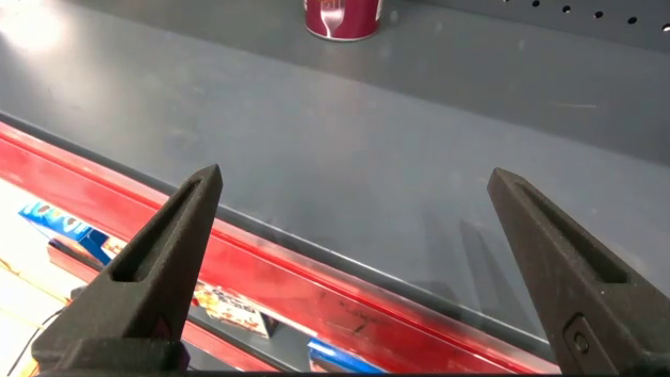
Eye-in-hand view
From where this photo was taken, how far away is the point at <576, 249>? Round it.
3 inches.
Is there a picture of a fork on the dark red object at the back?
Yes, there's a fork on it.
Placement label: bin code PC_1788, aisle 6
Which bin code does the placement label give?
PC_1788
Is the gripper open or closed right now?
The gripper is open, with a wide gap between its fingers.
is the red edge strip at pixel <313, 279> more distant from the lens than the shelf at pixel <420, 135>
Nope.
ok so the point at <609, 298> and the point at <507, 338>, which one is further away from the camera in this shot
The point at <507, 338>.
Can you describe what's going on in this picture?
Two dark gripper fingers reach in over a mostly empty grey shelf with a red front edge. A dark red can-like object stands toward the back, partly cut off by the top of the photo. Some colourful boxes can be seen lower down, below the red edge.
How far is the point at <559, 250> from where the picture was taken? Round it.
3 inches.
